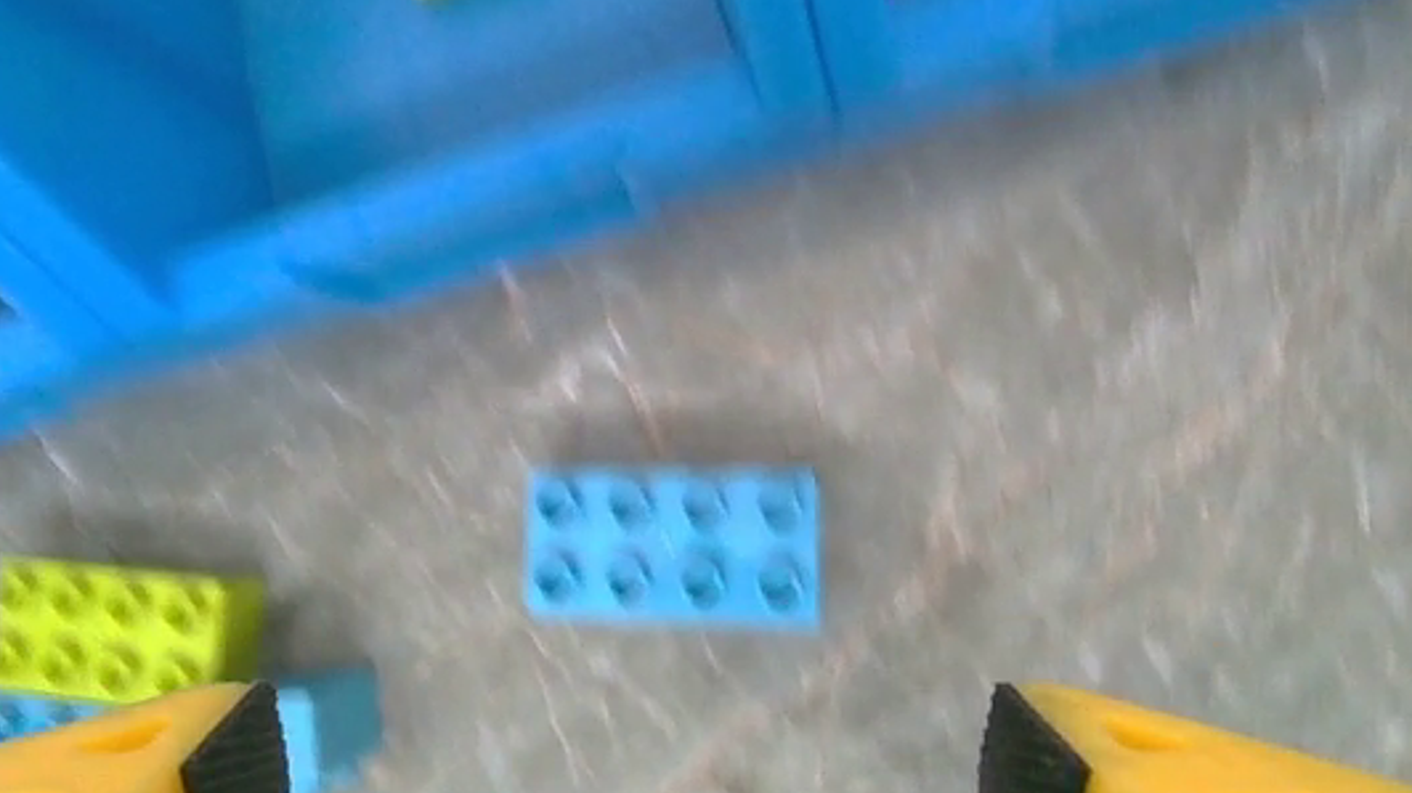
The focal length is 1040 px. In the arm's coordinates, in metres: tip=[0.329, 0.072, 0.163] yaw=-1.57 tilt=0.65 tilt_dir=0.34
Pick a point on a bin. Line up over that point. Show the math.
Bin: pixel (433, 218)
Where the gripper would land: (783, 604)
Offset right in the picture ≈ -0.063 m
Offset up in the picture ≈ 0.077 m
Picture right, in the arm's axes = (cos(yaw), sin(yaw)) = (cos(-1.57), sin(-1.57)) = (0.001, -1.000)
Picture up, in the arm's axes = (-sin(yaw), cos(yaw)) = (1.000, 0.001)
Move = offset right × picture right + offset up × picture up = -0.063 × (0.001, -1.000) + 0.077 × (1.000, 0.001) = (0.077, 0.063) m
Goal = tip + move = (0.329, 0.072) + (0.077, 0.063) = (0.406, 0.135) m
Distance to move = √(0.077² + 0.063²) = 0.099 m
Lined up before moving (within 0.02 m)? 0.099 ≥ 0.02, so no
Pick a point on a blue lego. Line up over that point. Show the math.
Blue lego: pixel (672, 547)
Where the gripper would land: (783, 604)
Offset right in the picture ≈ -0.023 m
Offset up in the picture ≈ 0.012 m
Picture right, in the arm's axes = (cos(yaw), sin(yaw)) = (cos(-1.57), sin(-1.57)) = (0.001, -1.000)
Picture up, in the arm's axes = (-sin(yaw), cos(yaw)) = (1.000, 0.001)
Move = offset right × picture right + offset up × picture up = -0.023 × (0.001, -1.000) + 0.012 × (1.000, 0.001) = (0.012, 0.023) m
Goal = tip + move = (0.329, 0.072) + (0.012, 0.023) = (0.341, 0.095) m
Distance to move = √(0.012² + 0.023²) = 0.026 m
Lined up before moving (within 0.02 m)? 0.026 ≥ 0.02, so no
